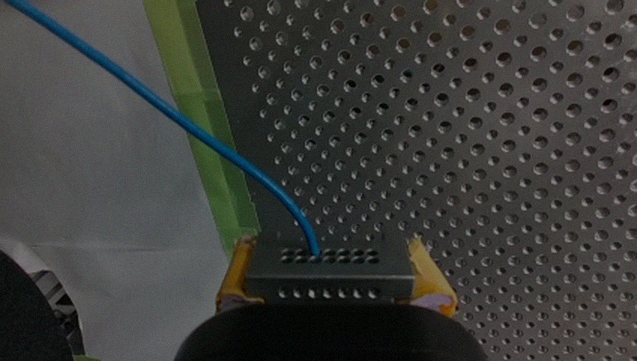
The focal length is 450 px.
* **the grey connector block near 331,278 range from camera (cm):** 11
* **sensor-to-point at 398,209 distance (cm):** 36
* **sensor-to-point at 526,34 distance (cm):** 28
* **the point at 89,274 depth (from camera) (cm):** 53
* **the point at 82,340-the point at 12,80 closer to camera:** point at 12,80
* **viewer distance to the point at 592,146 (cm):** 30
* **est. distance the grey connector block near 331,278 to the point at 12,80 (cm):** 41
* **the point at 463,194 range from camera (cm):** 34
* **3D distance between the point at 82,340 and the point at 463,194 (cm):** 53
